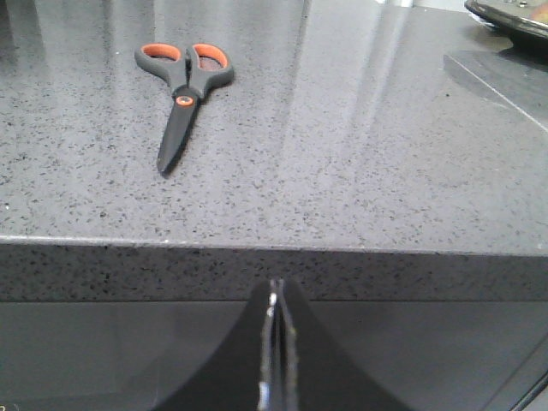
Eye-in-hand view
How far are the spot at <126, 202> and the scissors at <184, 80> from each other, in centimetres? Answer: About 13.6 centimeters
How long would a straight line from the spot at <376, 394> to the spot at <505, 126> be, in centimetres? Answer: About 36.6 centimeters
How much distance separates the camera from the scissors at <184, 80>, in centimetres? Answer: About 31.0 centimeters
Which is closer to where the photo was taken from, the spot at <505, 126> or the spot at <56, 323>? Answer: The spot at <56, 323>
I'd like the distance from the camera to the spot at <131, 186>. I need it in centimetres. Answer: About 21.8 centimeters
